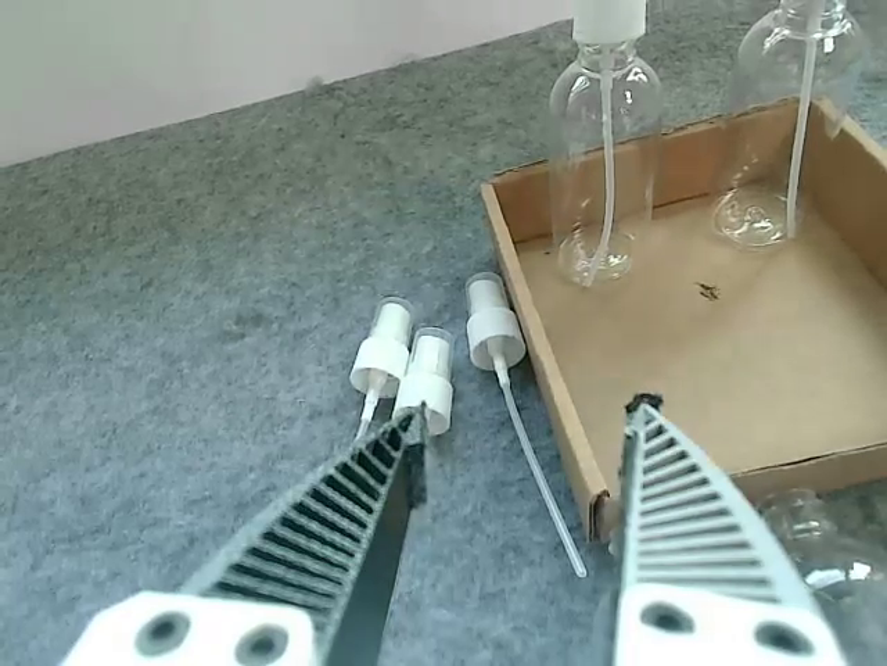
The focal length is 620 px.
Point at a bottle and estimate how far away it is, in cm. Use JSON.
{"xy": [604, 103], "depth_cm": 21.8}
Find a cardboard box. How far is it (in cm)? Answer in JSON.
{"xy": [768, 371], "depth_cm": 24.2}
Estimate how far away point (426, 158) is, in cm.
36.2
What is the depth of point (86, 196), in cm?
39.9
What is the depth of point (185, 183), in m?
0.388
